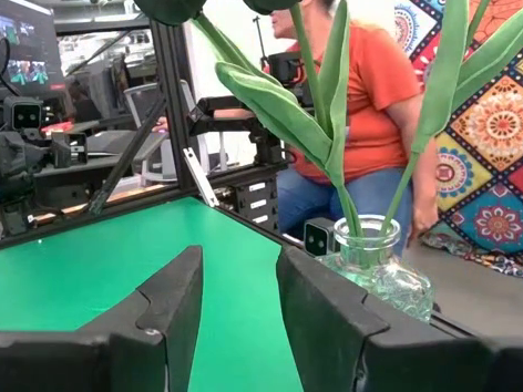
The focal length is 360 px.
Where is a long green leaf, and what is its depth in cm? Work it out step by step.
Position in the image: (501, 48)
Edge pixels: (492, 36), (513, 57)
Size in the image = √((513 - 492)² + (57 - 36)²) = 30 px
True size ≈ 1.6 cm
Distance from the camera = focal length · true size / size in the image = 360 · 1.6 / 30 = 19.2 cm
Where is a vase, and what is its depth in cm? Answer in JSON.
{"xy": [366, 262], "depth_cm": 26.9}
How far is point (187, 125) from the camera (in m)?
0.812
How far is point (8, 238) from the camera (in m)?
0.703
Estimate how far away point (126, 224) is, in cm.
72.1
